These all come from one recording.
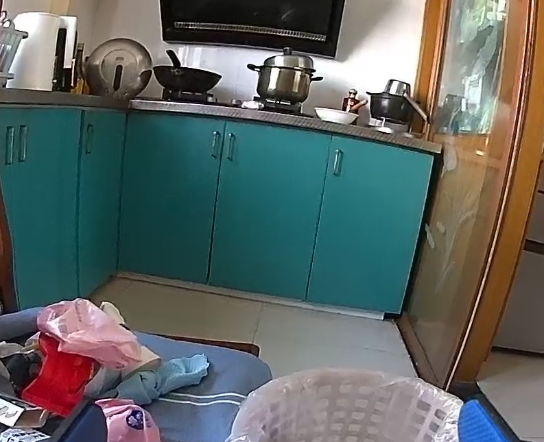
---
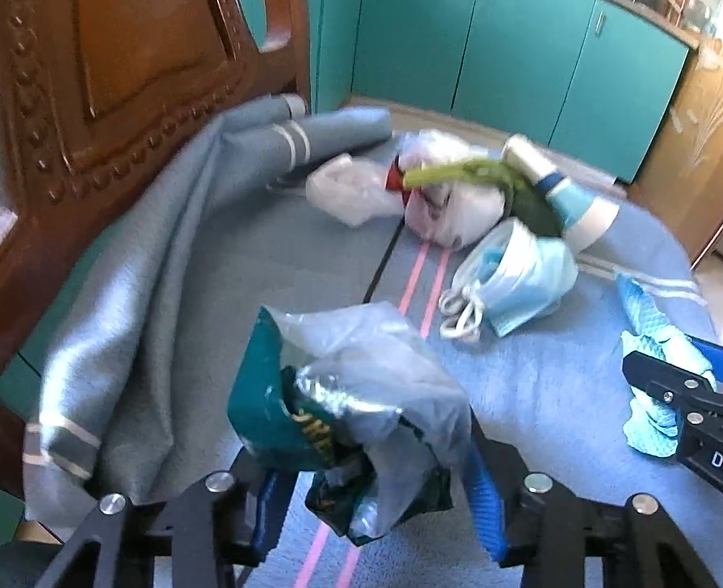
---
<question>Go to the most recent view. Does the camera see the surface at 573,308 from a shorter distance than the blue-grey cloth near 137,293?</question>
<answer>no</answer>
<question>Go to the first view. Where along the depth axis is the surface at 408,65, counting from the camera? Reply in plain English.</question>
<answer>Looking through the camera, the surface at 408,65 is about 2.04 m away.</answer>
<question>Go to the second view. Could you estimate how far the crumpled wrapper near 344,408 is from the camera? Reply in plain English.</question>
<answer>The photo places the crumpled wrapper near 344,408 at a depth of 0.08 m.</answer>
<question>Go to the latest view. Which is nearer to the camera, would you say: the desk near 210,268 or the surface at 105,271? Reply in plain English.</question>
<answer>The desk near 210,268 and the surface at 105,271 differ in depth, and the closer of them is the surface at 105,271.</answer>
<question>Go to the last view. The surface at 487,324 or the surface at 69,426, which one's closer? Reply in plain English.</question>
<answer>Looking at the surface at 69,426 and the surface at 487,324, the camera sits closer to the surface at 69,426.</answer>
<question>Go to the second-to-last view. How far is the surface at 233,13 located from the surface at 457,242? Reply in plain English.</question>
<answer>The 3D distance between the surface at 233,13 and the surface at 457,242 comes to 1.50 m.</answer>
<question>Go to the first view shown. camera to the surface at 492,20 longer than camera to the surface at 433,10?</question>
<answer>no</answer>
